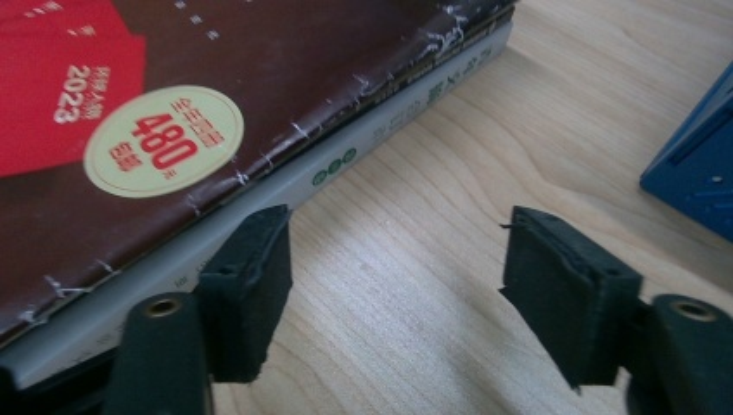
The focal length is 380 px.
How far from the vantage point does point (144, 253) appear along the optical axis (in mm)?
92

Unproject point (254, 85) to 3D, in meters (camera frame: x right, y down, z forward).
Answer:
(-0.035, -0.039, 0.119)

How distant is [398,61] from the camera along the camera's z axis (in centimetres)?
12.2

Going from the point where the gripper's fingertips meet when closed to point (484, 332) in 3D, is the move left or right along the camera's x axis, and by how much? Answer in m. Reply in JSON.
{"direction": "right", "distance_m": 0.028}

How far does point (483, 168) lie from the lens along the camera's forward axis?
0.148m

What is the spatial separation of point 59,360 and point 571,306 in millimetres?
119

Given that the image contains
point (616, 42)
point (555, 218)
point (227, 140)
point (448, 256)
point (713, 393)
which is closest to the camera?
point (713, 393)

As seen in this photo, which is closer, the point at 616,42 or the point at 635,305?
the point at 635,305

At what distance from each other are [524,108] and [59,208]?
0.553 ft

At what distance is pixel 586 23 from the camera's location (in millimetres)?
193

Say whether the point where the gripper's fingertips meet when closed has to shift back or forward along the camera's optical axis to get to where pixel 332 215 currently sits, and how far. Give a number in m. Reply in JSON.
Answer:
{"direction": "forward", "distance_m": 0.026}

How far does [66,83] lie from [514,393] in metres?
0.170

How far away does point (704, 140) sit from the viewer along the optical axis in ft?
0.382

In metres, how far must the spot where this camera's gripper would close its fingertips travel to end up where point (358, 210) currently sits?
0.030

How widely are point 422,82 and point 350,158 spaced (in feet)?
0.134

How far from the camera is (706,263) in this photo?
0.414 ft

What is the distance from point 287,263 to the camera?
0.293ft

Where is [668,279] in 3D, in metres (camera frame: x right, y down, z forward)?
(0.101, 0.024, 0.124)

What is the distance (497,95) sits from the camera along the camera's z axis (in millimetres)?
167

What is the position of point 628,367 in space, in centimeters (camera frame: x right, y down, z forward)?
(4.6, 2.8, 6.5)

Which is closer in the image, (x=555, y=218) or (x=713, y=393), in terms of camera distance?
(x=713, y=393)

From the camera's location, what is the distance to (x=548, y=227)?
81 millimetres

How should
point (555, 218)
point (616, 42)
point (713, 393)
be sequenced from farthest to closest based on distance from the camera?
point (616, 42)
point (555, 218)
point (713, 393)

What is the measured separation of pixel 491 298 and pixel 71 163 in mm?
131

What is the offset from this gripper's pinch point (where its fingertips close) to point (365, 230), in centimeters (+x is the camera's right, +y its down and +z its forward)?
(-0.9, 0.2, 2.3)

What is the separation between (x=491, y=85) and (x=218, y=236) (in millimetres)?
133
